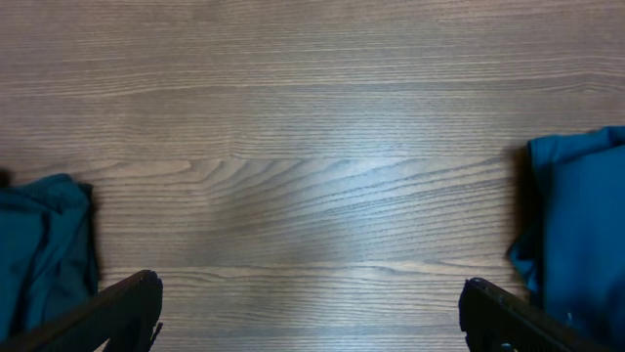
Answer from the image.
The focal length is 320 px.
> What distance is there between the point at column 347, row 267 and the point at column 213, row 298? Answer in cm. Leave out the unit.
15.7
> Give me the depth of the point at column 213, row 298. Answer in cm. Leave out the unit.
36.1
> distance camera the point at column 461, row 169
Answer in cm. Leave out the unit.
37.8
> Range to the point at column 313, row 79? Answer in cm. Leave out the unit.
38.5
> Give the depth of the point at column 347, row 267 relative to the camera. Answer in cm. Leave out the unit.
36.6
